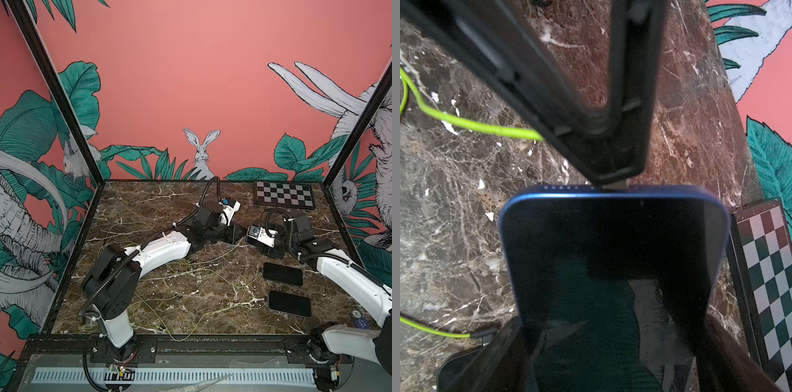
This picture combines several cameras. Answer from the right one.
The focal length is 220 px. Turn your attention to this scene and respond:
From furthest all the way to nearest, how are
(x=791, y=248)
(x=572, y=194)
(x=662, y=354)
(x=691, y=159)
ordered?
(x=791, y=248), (x=691, y=159), (x=662, y=354), (x=572, y=194)

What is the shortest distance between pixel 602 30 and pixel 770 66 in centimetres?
31.5

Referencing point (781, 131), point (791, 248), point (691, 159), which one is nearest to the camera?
point (691, 159)

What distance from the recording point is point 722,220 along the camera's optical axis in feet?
0.208

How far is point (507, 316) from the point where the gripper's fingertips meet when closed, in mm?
148

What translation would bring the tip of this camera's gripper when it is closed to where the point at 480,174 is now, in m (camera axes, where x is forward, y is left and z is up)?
(0.118, 0.114, 0.071)

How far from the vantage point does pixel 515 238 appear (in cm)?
6.8

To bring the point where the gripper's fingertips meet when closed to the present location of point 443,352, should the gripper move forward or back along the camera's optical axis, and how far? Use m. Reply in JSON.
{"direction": "forward", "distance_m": 0.087}

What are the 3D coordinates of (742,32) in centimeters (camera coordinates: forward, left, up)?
(40.3, -27.6, 28.6)

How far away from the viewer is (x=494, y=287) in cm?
20.3

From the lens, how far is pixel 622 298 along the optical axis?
0.075m

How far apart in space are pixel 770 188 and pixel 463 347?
54.2 cm

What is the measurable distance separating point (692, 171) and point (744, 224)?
110mm

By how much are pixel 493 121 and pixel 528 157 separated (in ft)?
0.146

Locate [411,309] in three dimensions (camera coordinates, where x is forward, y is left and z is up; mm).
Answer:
(178, 143, -83)

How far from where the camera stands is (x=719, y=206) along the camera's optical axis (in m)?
0.062

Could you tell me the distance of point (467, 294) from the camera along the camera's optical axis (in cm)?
19.4

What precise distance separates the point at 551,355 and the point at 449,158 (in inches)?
7.30

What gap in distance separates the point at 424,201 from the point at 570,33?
23.5cm

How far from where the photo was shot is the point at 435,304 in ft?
0.605

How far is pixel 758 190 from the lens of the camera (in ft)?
1.306

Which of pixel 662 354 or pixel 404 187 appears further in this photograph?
pixel 404 187

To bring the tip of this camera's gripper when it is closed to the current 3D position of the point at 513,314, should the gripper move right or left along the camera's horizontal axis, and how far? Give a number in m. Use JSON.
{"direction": "left", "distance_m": 0.082}

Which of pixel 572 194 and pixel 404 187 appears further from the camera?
pixel 404 187

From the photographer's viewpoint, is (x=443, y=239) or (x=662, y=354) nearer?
(x=662, y=354)

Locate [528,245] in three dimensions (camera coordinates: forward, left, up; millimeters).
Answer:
(69, 20, -14)

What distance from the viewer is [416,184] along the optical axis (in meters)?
0.191
